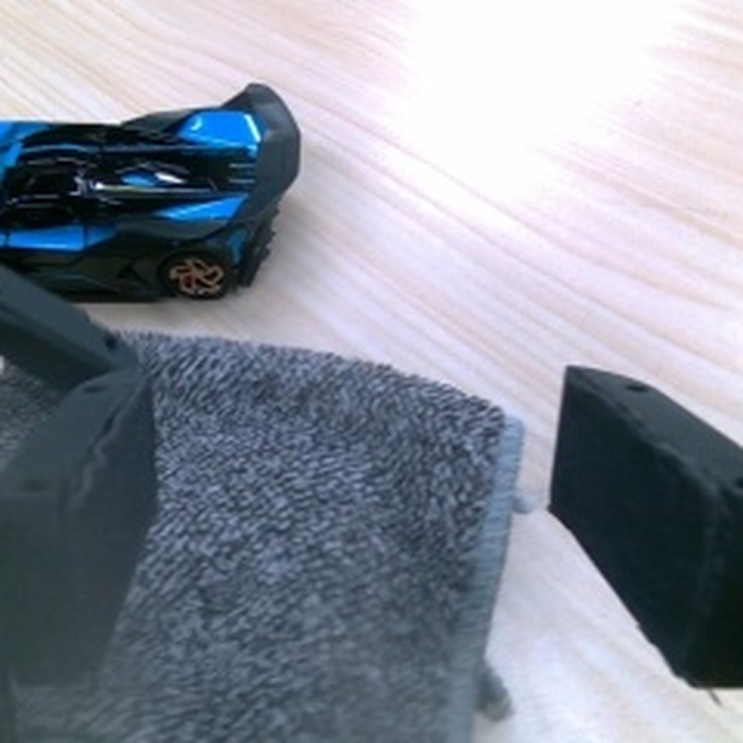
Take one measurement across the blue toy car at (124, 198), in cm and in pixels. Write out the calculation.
Real size ≈ 5.7 cm
Endpoints: (116, 126), (137, 298)
Size in the image = sqrt((137 - 116)^2 + (298 - 126)^2) = 173 px
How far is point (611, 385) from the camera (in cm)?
9.1
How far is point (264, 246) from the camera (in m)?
0.210
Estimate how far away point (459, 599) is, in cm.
13.2
